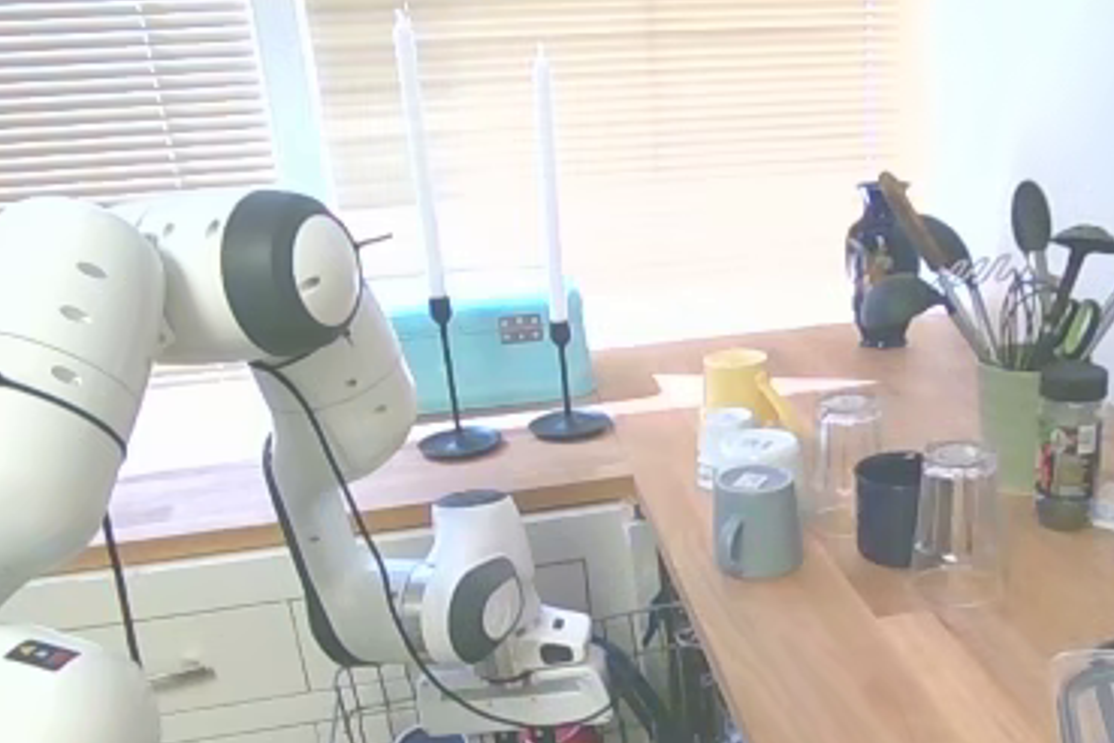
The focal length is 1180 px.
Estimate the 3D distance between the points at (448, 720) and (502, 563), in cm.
22.7
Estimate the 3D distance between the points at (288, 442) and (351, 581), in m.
0.160
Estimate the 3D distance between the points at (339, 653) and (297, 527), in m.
0.131
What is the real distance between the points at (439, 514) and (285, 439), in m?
0.184
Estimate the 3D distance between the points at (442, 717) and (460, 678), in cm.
5.2
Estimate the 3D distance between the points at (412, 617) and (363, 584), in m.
0.057
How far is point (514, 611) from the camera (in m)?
1.067
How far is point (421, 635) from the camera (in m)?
1.024
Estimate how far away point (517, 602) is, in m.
1.074
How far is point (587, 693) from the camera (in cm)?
117.2
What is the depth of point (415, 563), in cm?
104.8
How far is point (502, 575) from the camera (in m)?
1.045
